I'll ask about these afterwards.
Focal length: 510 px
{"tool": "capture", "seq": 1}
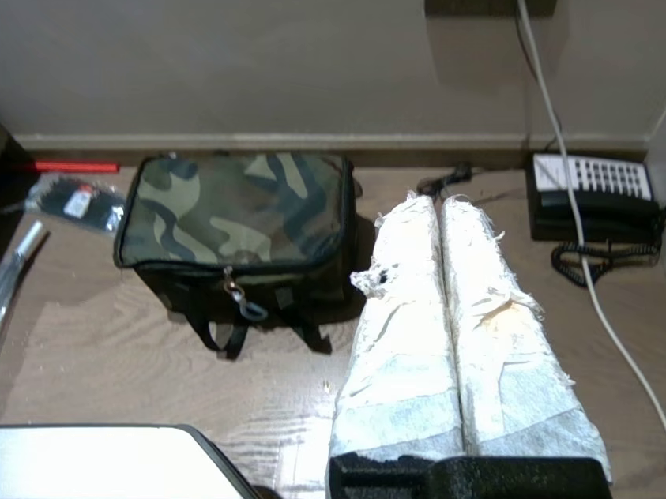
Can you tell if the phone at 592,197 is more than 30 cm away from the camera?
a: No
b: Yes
b
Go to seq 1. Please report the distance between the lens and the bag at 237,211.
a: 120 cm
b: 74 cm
b
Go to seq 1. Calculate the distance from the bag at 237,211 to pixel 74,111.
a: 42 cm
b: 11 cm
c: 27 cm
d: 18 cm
a
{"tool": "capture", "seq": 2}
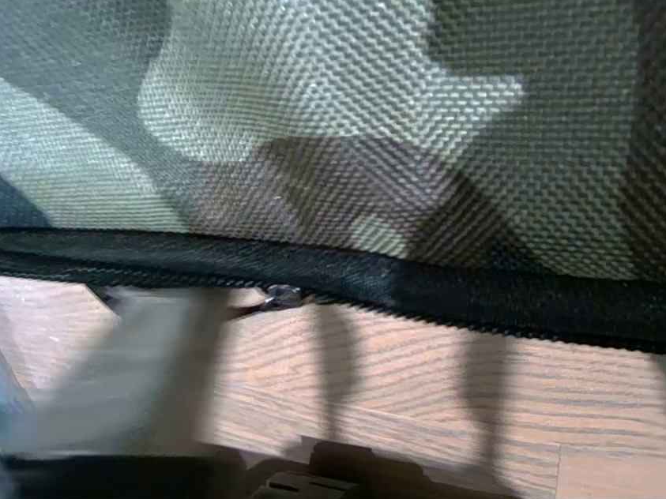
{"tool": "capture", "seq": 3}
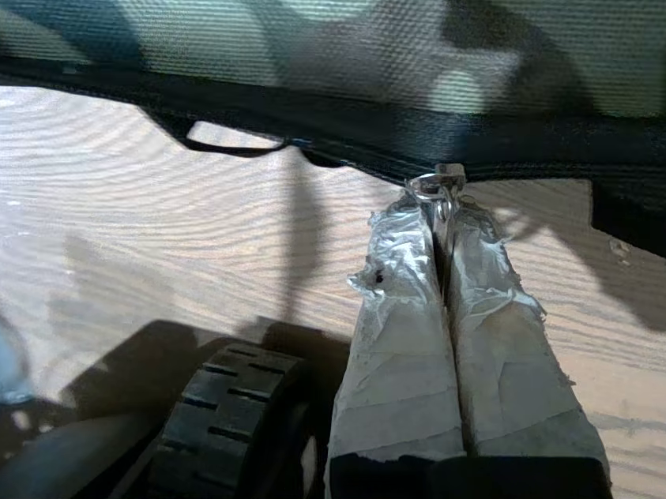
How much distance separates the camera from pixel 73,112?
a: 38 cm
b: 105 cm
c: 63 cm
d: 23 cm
a
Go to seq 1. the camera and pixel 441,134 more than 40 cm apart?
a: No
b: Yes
b
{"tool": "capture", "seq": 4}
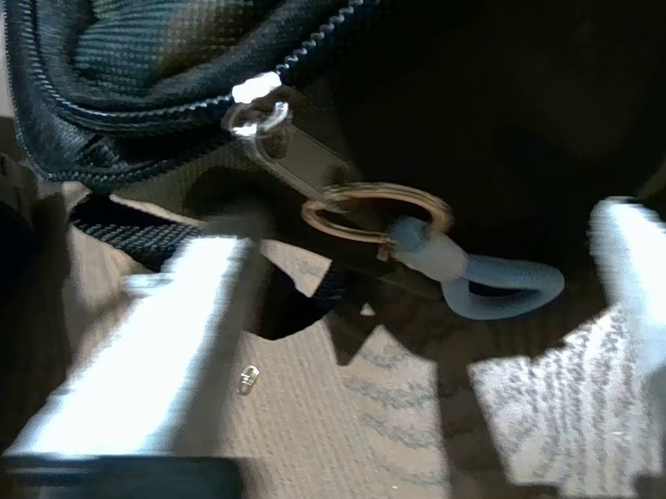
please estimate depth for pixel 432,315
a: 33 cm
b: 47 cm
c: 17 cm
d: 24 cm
d
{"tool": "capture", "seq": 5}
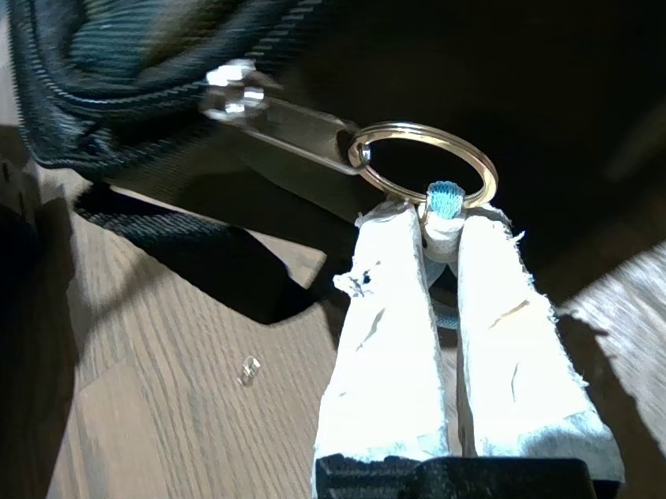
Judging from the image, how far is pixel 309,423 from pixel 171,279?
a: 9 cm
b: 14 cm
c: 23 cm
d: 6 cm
b
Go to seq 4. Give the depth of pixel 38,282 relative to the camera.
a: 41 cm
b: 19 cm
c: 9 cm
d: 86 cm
a
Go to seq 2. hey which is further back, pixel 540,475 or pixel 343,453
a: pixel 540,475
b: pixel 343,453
b
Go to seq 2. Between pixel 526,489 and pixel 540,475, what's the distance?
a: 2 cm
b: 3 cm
a
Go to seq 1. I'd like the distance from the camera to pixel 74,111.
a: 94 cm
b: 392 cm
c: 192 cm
a
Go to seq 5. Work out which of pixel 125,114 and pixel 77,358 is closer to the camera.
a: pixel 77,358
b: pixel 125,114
b
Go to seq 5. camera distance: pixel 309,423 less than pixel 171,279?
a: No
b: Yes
b
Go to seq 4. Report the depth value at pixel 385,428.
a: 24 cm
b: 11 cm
a
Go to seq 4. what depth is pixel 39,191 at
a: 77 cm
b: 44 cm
b
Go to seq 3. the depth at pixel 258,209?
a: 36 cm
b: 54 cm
a
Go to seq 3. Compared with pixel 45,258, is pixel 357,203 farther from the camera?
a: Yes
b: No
b
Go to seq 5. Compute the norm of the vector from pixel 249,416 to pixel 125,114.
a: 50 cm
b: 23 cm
b
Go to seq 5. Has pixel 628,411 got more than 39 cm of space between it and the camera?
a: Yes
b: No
b
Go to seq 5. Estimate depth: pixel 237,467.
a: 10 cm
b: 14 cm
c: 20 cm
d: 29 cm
d
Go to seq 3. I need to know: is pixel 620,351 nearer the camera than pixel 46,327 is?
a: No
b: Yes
b
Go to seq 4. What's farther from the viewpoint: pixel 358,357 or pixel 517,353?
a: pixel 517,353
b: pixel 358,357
b
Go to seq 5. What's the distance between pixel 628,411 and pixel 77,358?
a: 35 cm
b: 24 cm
a
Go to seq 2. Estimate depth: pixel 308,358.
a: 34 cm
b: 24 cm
a
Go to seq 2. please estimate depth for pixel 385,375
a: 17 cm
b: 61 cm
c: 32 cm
c
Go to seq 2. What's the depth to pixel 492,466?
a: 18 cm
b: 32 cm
b
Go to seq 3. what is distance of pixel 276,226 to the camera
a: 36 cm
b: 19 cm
a
